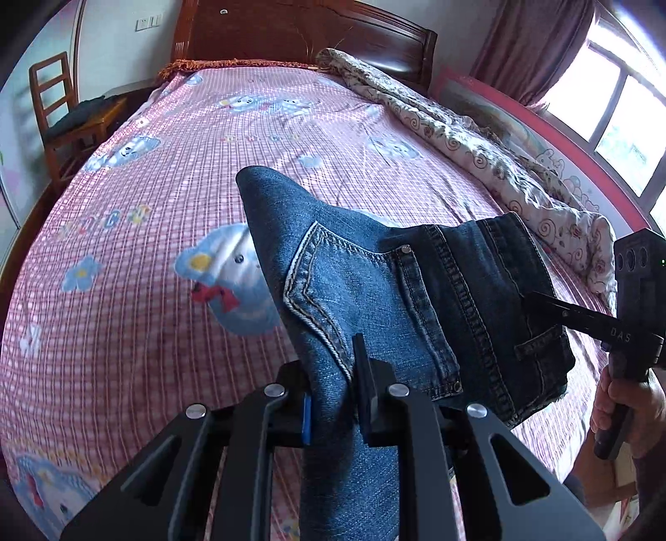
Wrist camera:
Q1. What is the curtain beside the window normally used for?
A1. Blocking light and giving privacy

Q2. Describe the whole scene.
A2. A gripper is working over a bed in a bedroom, with a piece of clothing held up in front of the camera. A hand on the right holds another black gripper device. Behind the bed are a headboard, a chair and a bright window with a curtain.

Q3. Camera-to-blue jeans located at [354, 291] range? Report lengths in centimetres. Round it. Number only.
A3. 15

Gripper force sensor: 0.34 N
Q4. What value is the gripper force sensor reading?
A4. 0.34 N

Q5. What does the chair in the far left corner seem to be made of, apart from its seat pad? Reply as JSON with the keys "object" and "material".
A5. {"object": "chair", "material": "wood"}

